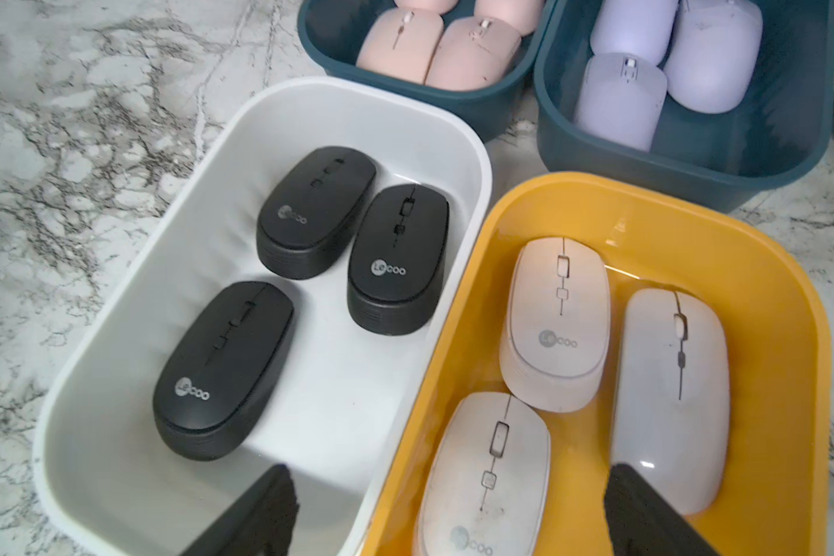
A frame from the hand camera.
Question: How close are the fingertips to the yellow box at [788, 304], distance-wise, in millimetres? Format: JSON
Answer: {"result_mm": 192}

Question: Q: how far are the fingertips from the white box at [87, 353], in millimetres? Format: JSON
Answer: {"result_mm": 204}

